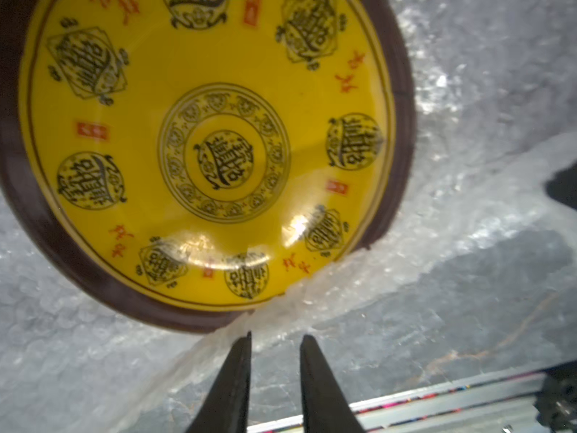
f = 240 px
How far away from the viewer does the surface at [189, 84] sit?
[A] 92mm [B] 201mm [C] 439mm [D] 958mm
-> A
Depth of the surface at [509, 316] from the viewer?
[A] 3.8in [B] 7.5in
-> B
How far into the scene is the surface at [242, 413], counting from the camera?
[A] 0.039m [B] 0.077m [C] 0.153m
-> B
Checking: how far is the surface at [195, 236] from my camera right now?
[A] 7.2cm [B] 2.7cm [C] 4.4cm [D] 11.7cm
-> D
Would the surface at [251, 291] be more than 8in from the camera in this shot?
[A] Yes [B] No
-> B
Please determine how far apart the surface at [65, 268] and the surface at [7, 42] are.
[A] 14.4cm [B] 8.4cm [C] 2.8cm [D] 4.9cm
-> B
